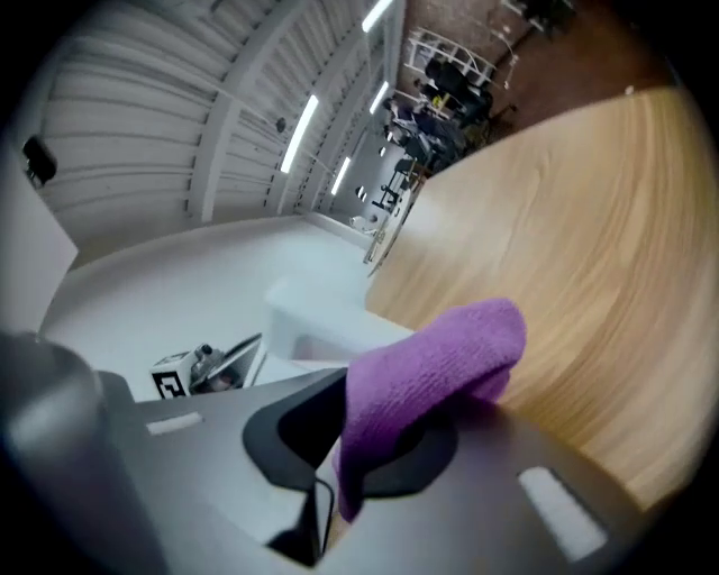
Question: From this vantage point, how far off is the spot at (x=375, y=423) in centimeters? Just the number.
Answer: 6.3

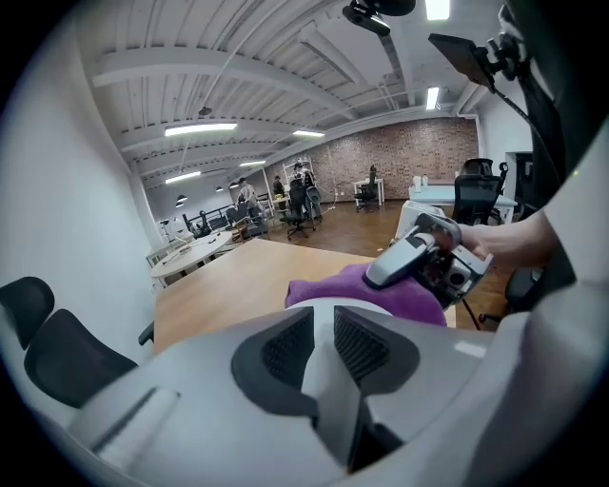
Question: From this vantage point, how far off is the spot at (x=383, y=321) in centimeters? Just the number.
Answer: 7.5

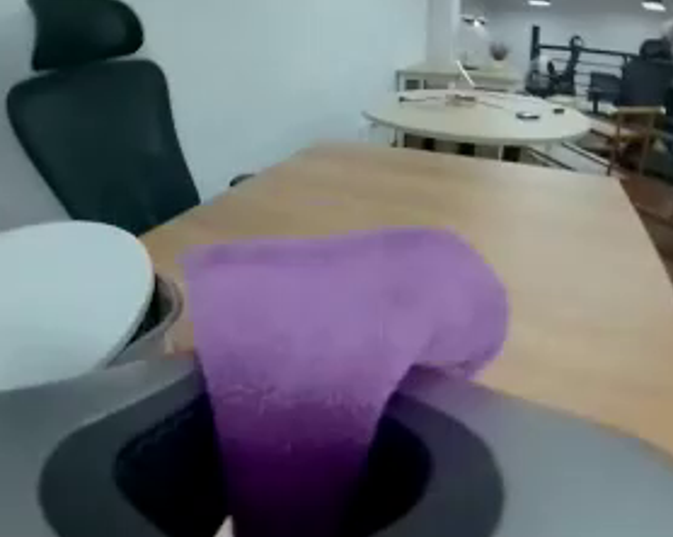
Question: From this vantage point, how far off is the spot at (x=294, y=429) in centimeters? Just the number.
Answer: 8.0

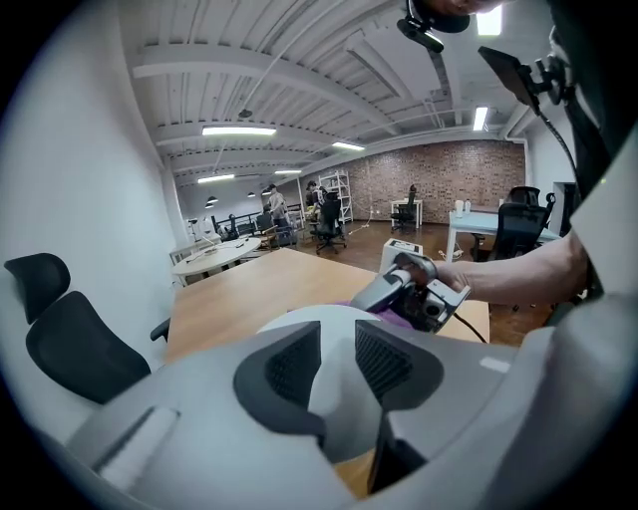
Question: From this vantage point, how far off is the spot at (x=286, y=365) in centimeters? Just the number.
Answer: 7.1

